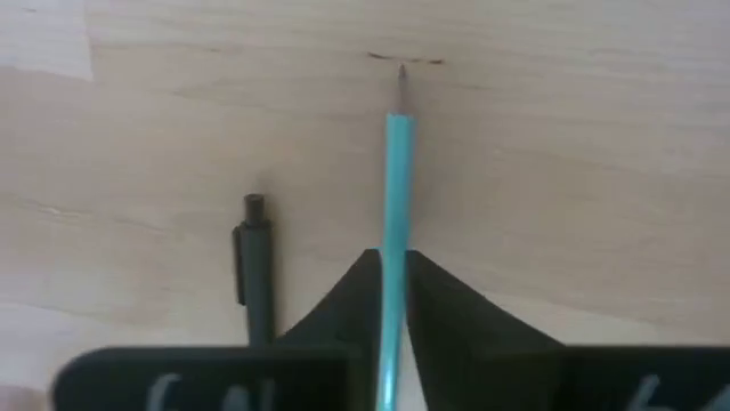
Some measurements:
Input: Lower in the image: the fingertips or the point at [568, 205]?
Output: the fingertips
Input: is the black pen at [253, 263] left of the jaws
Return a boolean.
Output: true
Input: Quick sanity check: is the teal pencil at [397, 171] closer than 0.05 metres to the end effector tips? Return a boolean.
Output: true
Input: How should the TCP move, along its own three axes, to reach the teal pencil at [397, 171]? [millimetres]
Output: left: 1 millimetre; up: 26 millimetres; forward: 12 millimetres
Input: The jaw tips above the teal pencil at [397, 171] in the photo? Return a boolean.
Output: false
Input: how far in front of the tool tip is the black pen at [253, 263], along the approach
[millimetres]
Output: around 12 millimetres
